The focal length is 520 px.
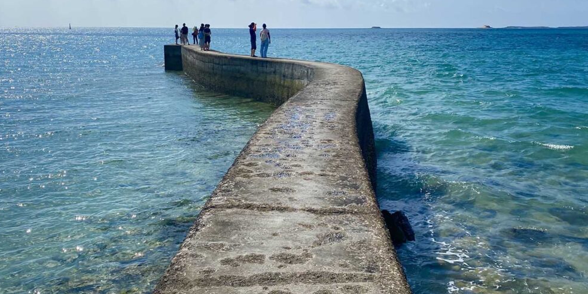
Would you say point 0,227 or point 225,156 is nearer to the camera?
point 0,227

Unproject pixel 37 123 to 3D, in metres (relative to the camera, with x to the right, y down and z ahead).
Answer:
(-6.12, -0.55, 12.32)

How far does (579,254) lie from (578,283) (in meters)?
0.67

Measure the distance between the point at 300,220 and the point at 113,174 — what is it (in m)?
5.10

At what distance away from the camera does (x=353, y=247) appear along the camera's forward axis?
3.19m

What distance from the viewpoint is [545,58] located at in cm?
3557

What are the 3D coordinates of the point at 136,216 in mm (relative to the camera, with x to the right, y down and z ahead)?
(-1876, 831, 6163)

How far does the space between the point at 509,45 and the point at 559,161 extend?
177ft

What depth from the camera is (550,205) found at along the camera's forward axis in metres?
6.70

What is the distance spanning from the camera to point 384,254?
312cm

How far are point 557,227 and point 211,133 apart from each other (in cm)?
701

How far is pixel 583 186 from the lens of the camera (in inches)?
295

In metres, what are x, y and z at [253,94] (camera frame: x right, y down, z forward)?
(-1.26, -1.64, 16.05)

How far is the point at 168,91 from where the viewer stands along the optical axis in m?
19.2

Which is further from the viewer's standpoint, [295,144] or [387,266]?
[295,144]

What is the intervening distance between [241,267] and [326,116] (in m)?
4.34

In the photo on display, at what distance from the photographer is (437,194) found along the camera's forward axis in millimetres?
7204

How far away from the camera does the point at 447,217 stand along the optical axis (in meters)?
6.31

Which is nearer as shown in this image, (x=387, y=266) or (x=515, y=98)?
(x=387, y=266)

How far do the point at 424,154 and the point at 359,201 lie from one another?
5.86m

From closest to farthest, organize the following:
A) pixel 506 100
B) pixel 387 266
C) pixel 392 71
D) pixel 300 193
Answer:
1. pixel 387 266
2. pixel 300 193
3. pixel 506 100
4. pixel 392 71

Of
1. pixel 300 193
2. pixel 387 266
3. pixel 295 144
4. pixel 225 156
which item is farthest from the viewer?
pixel 225 156

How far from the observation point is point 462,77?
22.7m
